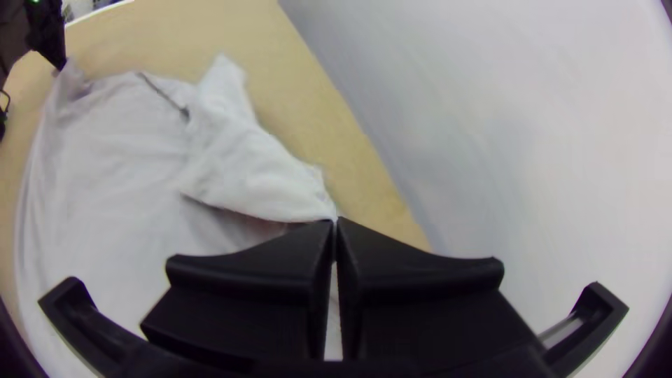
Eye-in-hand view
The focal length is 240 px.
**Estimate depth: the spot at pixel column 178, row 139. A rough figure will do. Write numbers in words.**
Two hundred thirty-two millimetres.

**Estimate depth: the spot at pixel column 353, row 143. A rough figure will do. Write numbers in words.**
Three hundred thirty-three millimetres.

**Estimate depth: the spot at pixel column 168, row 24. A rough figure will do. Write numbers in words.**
Three hundred five millimetres.

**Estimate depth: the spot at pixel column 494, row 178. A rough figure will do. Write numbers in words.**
Two hundred eighty-one millimetres.

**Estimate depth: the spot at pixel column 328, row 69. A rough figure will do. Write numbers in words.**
Four hundred ninety-three millimetres.

